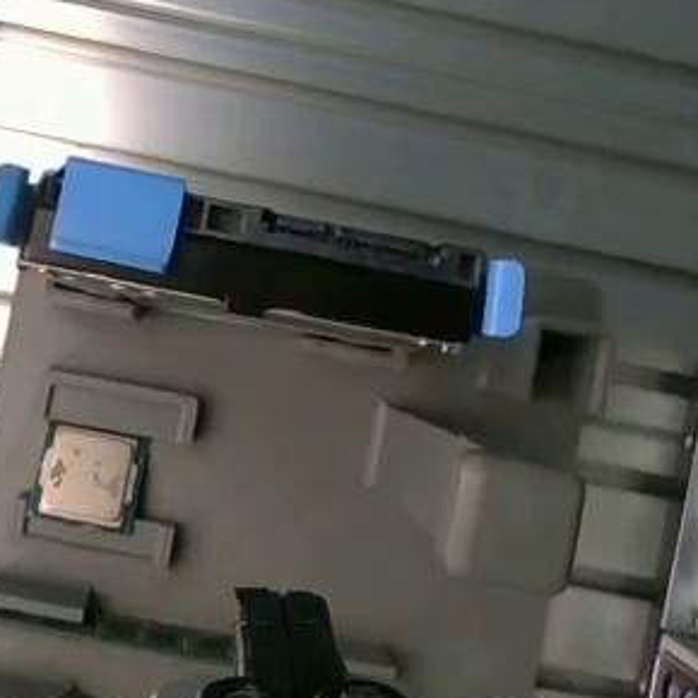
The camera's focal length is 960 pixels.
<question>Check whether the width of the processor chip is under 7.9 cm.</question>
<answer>yes</answer>
